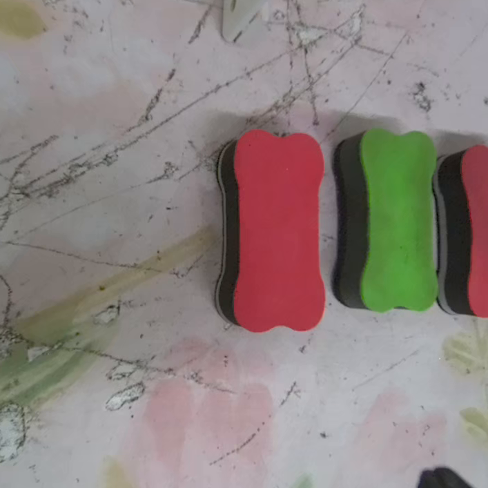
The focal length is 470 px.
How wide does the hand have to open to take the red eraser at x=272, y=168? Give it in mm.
around 36 mm
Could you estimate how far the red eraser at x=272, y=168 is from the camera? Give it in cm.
around 17.7 cm
